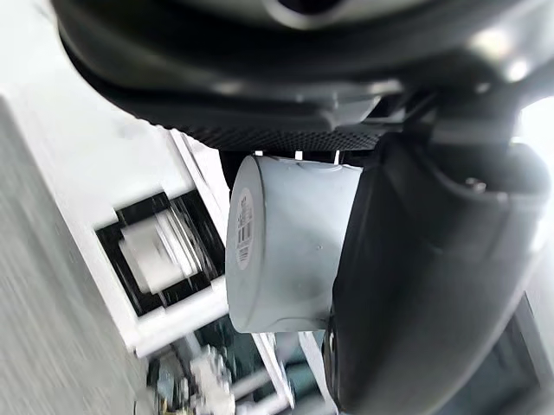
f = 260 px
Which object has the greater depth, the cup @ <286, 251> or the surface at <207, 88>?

The cup @ <286, 251> is farther.

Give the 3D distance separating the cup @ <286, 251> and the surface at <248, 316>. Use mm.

Just about 28 millimetres.

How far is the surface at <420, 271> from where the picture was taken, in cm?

That's 4.9 centimetres.

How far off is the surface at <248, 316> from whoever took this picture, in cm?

Approximately 9.1 centimetres.

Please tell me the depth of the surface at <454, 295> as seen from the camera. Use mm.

Around 49 millimetres.

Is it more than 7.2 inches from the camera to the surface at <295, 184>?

No.

